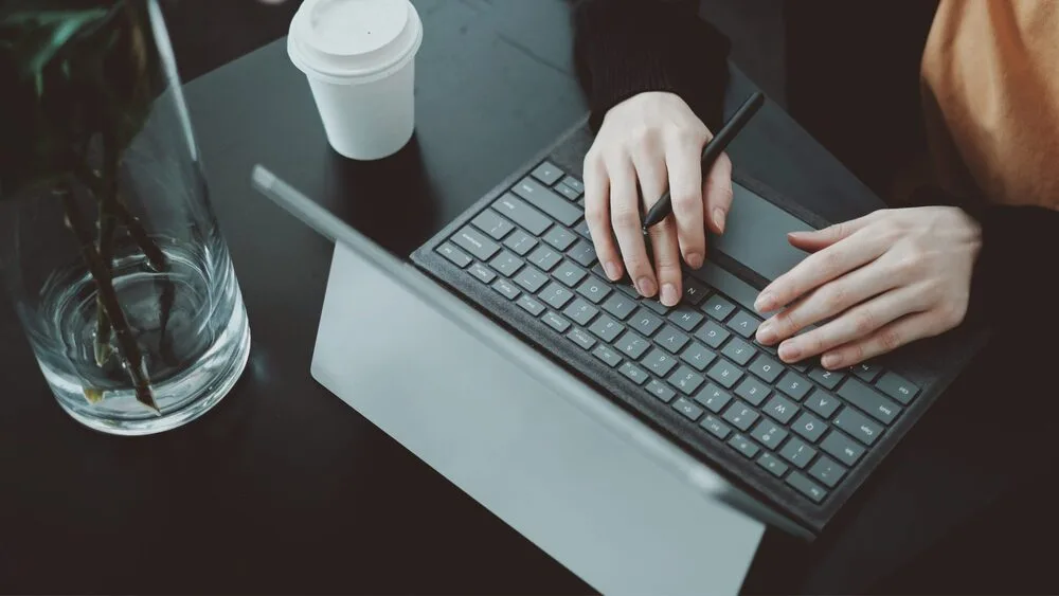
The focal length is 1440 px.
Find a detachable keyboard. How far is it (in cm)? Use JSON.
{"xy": [671, 350], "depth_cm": 81.3}
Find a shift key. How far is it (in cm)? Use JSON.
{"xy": [548, 201], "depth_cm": 88.7}
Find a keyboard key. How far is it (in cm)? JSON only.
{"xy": [869, 401], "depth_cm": 80.0}
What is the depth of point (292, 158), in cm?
93.6
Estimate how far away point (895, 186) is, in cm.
109.6
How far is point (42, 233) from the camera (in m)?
0.738
